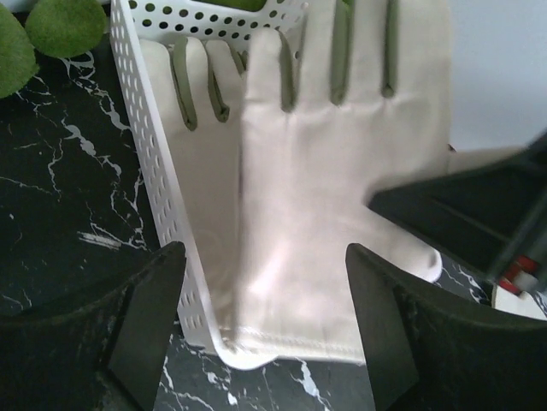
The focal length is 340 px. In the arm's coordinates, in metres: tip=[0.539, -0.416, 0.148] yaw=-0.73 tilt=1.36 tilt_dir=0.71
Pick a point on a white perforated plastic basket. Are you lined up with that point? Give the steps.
White perforated plastic basket: at (158, 20)
Where the gripper would land if it went straight down: (182, 298)
Gap right in the picture ≈ -0.061 m
Gap up in the picture ≈ 0.217 m
Picture right, in the arm's axes = (cos(yaw), sin(yaw)) = (cos(-0.73), sin(-0.73)) = (0.745, -0.667)
Picture up, in the arm's axes = (-sin(yaw), cos(yaw)) = (0.667, 0.745)
Move = gap right × picture right + gap up × picture up = -0.061 × (0.745, -0.667) + 0.217 × (0.667, 0.745) = (0.099, 0.202) m
Goal = tip + move = (0.539, -0.416) + (0.099, 0.202) = (0.638, -0.214) m
Distance to move = √(0.099² + 0.202²) = 0.225 m
Lined up (within 0.02 m)? 0.225 ≥ 0.02, so no
